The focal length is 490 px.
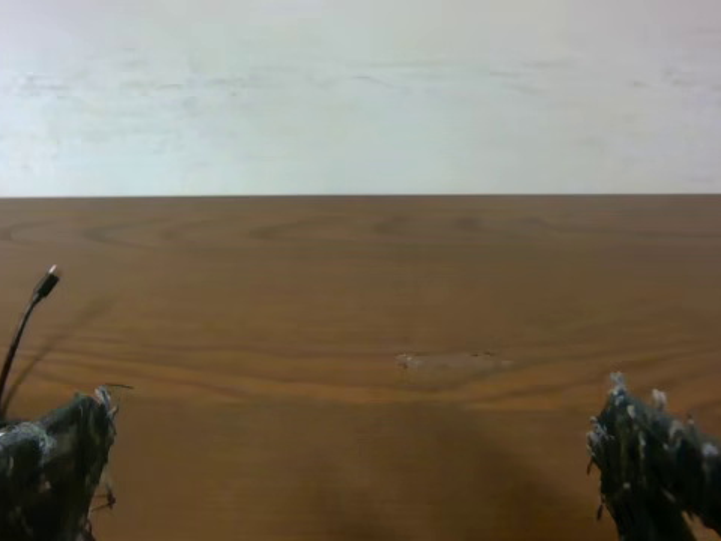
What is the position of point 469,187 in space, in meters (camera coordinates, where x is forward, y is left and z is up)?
(0.614, -0.135, 0.104)

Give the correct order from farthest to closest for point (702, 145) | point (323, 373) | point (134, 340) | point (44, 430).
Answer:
point (702, 145) > point (134, 340) > point (323, 373) > point (44, 430)

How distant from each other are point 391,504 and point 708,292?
343 millimetres

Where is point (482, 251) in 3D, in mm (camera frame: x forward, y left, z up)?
(493, -122, 19)

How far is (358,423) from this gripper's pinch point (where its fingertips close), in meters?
0.225

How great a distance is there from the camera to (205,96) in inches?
22.24

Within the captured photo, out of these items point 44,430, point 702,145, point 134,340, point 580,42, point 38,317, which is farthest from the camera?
point 702,145

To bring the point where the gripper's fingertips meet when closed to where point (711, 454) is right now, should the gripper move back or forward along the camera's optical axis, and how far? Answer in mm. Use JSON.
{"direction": "back", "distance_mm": 26}

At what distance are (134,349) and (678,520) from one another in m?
0.372

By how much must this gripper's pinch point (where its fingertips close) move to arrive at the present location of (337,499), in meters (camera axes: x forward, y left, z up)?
(0.171, 0.009, -0.091)

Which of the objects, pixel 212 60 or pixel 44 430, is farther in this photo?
pixel 212 60

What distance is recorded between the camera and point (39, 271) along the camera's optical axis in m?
0.477

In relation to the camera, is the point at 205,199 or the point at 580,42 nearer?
the point at 580,42

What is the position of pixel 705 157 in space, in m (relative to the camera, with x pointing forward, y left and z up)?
(0.585, -0.406, 0.134)

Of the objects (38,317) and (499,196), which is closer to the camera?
(38,317)

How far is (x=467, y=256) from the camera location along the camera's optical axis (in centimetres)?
48.5

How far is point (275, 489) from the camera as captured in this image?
0.271 meters

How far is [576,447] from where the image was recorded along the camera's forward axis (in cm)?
29.3

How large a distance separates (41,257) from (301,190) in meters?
0.303

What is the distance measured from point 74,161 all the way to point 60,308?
0.279 metres

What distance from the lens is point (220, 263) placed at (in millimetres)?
482

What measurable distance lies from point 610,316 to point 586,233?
5.74 inches

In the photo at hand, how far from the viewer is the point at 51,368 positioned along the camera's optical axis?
0.355 metres

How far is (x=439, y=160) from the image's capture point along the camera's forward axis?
23.53 inches

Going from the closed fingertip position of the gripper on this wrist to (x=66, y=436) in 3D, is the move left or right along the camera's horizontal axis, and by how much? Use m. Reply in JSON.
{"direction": "left", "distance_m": 0.045}

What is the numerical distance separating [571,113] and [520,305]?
27.9 centimetres

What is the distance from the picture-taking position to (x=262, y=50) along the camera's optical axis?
21.13 inches
